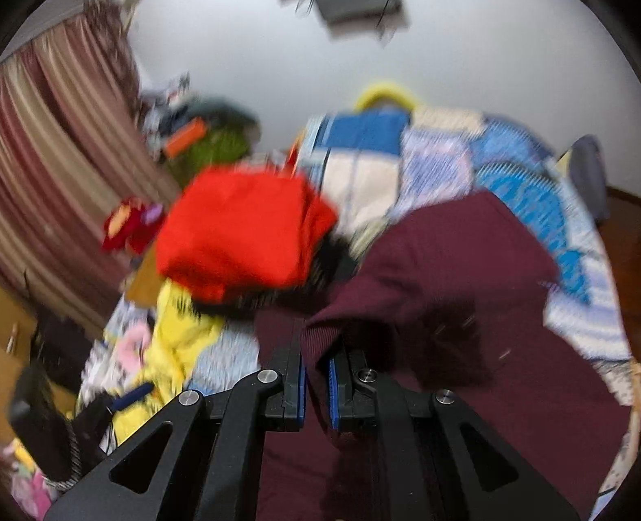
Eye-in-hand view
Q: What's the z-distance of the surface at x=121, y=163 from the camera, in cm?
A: It's about 116.7 centimeters away.
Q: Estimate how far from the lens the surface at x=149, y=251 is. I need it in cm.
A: Estimated at 69.8 centimeters.
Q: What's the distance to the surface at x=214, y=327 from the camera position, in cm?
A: It's 39.1 centimeters away.
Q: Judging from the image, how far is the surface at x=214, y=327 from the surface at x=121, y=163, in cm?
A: Approximately 154.4 centimeters.
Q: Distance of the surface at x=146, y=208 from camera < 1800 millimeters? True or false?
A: true
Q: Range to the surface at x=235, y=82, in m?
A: It's about 1.242 meters away.
